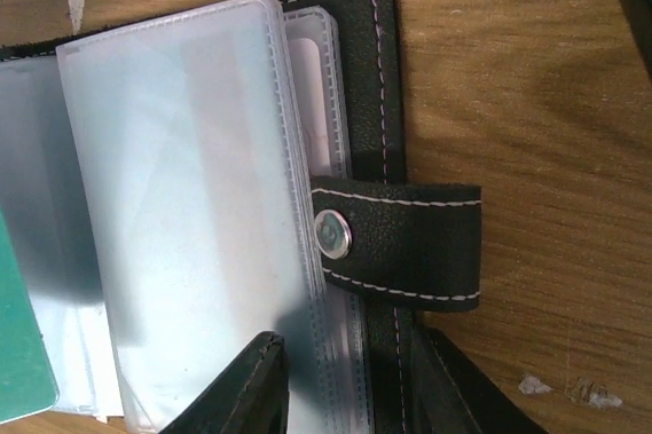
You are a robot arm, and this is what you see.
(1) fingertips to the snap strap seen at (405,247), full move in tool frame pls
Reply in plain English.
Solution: 0.4 in to the right, 1.2 in up and 0.2 in back in the gripper frame.
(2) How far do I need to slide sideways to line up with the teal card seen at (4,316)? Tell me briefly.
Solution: Should be 3.0 in to the left.
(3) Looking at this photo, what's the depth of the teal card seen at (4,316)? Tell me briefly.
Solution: Somewhere near 3.8 in.
